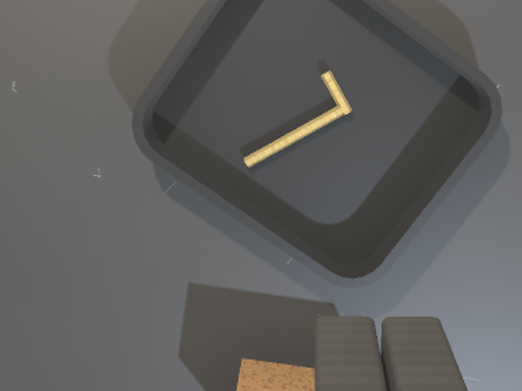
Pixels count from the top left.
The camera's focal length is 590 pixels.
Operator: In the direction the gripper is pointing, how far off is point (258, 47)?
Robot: 9.8 inches
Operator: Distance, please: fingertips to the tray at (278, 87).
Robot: 9.9 inches
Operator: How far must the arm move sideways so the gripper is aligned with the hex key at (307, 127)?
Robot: left 0.6 inches
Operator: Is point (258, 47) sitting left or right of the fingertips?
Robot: left
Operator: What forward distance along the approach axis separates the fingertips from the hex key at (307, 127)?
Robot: 9.6 inches
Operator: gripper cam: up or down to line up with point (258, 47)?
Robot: up
